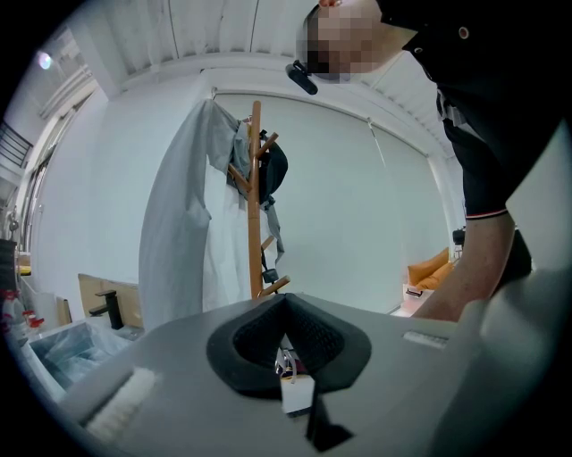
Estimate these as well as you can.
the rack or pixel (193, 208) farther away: rack
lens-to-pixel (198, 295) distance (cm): 9.9
